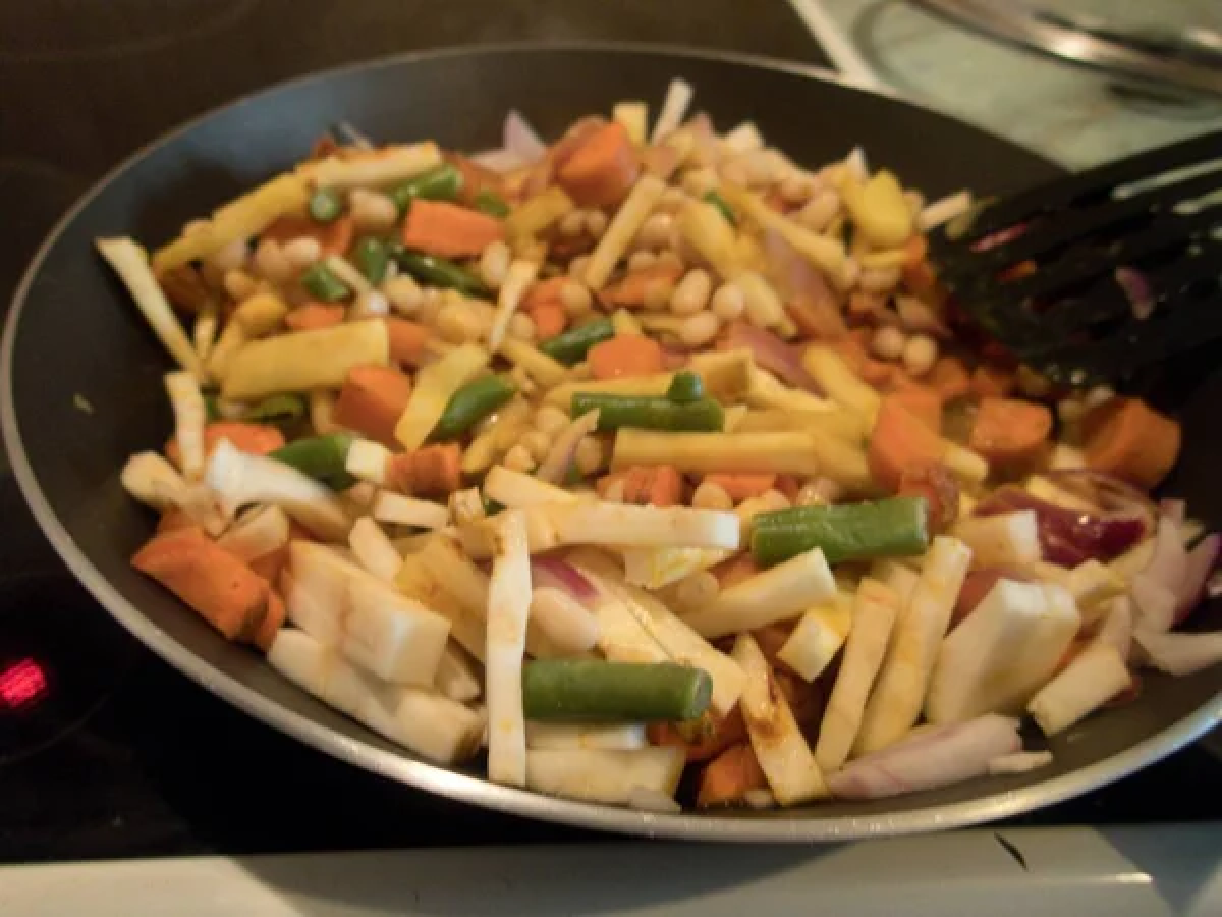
* **nearest to cam (the yellow squash strip at x=719, y=451|the green bean at x=614, y=691):** green bean
* **the chopped onion at x=1072, y=528 camera range (millimeters):** 395
* **the white vegetable strip at x=508, y=649 ↔ the spot at pixel x=408, y=270 distance (millimeters):** 149
* **the white vegetable strip at x=508, y=649 camera depth (millimeters):** 338
* **the slotted spatula head depth (millimeters):** 424
* **the sliced carrot at x=206, y=579 depth value (millimeters):** 361
* **the green bean at x=614, y=691 ↔ the slotted spatula head at x=1096, y=265 distance (millimeters):** 176
* **the spot at pixel x=445, y=27 z-depth (millimeters):** 566
